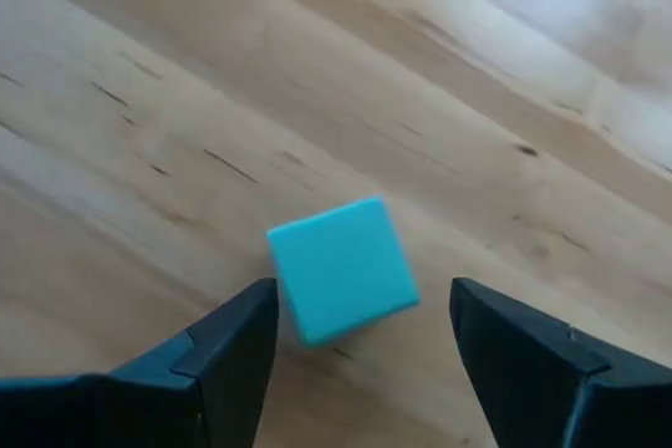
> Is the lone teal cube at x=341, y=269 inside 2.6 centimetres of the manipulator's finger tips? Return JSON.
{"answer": true}
